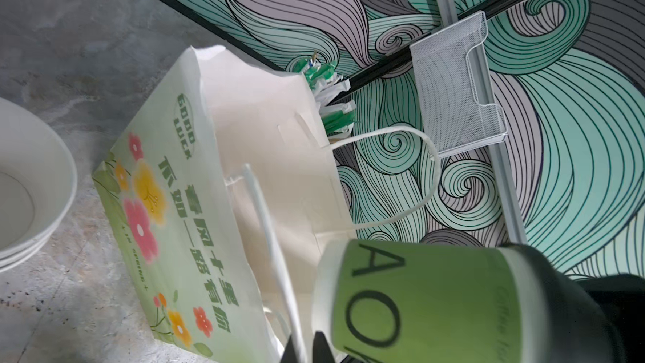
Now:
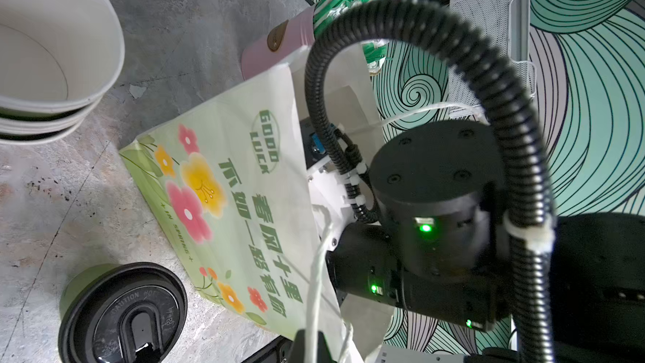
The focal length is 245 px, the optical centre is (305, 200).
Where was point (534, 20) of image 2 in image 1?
[492, 65]
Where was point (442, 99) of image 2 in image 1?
[422, 142]
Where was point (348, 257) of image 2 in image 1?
hidden
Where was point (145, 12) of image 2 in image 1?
[126, 114]
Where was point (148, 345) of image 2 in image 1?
out of view
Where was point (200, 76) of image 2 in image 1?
hidden
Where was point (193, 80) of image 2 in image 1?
hidden
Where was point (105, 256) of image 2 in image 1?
out of view
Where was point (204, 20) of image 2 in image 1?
hidden
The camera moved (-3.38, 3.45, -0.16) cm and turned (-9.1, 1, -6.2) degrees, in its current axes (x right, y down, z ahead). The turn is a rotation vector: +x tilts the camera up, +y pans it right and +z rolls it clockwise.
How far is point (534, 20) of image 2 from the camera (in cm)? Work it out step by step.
Match in image 1: (492, 65)
Lens distortion: small, but non-square pixels can throw off triangulation
Depth ≈ 54.4 cm
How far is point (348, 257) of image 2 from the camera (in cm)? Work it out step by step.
Match in image 1: hidden, so can't triangulate
Depth ≈ 18.6 cm
